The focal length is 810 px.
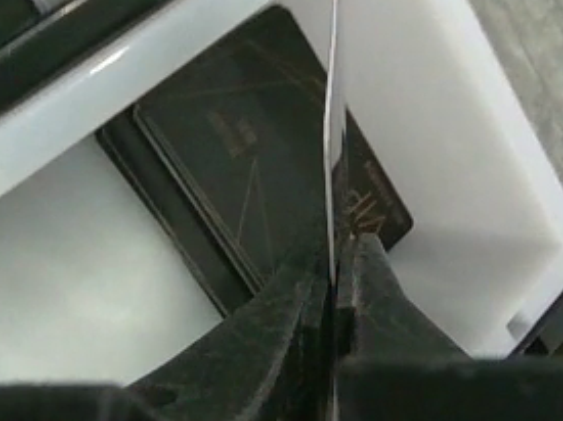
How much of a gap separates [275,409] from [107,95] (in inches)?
3.80

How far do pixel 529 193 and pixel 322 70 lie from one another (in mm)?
74

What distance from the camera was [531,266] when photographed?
215 millimetres

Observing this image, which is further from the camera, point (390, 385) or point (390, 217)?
point (390, 217)

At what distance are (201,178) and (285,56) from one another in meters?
0.04

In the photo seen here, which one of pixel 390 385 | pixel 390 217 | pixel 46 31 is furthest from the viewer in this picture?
pixel 390 217

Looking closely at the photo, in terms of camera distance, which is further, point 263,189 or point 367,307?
point 263,189

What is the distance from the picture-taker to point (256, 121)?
0.24 m

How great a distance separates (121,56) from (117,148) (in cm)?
7.4

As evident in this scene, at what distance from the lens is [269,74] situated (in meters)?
0.24

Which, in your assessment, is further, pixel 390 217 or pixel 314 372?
pixel 390 217

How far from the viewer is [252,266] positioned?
9.55 inches

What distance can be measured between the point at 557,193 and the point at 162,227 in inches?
4.45

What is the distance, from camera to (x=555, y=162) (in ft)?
1.05

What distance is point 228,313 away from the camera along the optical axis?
249 mm

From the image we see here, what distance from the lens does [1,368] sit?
0.23m

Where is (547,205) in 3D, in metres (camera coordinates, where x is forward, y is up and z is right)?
(0.211, 0.001, 0.072)

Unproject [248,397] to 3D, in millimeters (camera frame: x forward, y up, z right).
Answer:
(75, -17, -3)

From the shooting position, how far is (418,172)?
0.794 ft

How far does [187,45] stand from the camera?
0.16 metres

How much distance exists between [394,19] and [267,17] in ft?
0.15

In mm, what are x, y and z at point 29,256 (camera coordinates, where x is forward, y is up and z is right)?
(226, -12, -67)

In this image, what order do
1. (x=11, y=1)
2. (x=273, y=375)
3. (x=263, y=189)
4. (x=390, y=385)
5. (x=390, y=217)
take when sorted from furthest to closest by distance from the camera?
1. (x=390, y=217)
2. (x=263, y=189)
3. (x=11, y=1)
4. (x=273, y=375)
5. (x=390, y=385)
